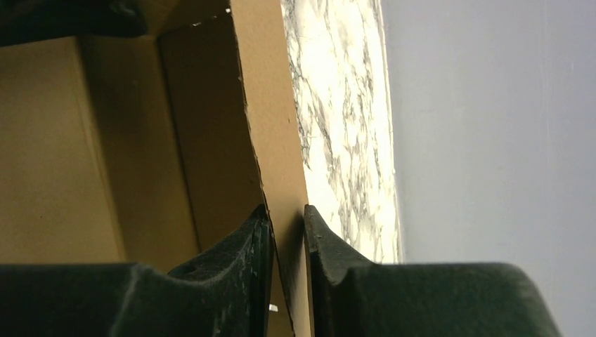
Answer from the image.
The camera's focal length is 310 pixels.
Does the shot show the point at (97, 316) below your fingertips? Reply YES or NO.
YES
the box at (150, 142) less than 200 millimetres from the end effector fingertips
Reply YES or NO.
YES
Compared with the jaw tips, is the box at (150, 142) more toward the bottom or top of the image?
top
